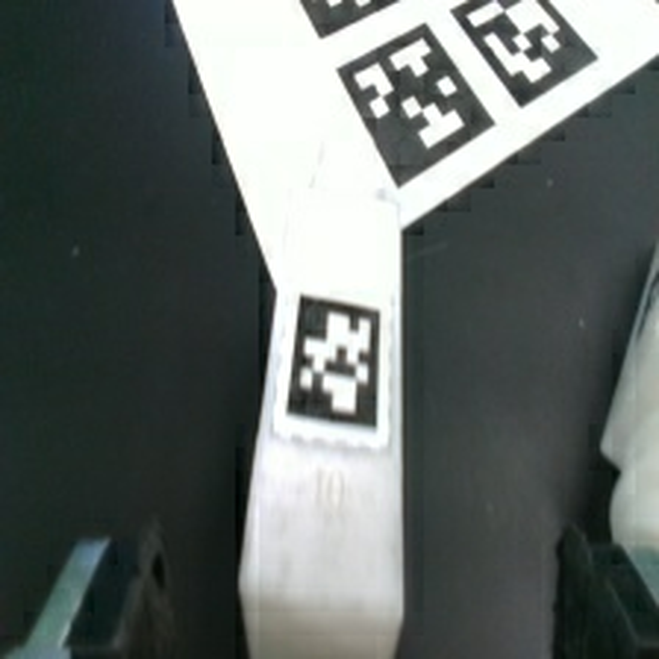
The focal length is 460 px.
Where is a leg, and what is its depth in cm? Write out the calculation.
Position in the image: (330, 413)
Endpoints: (263, 426), (401, 426)
Size in pixels = 401 - 263 = 138 px
Actual size: about 2.9 cm
Distance from the camera = focal length * actual size / size in pixels = 460 * 2.9 / 138 = 9.7 cm
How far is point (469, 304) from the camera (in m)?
0.151
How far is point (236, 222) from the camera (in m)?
0.161
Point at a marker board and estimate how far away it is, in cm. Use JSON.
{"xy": [295, 75], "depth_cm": 19.4}
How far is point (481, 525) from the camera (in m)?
0.123
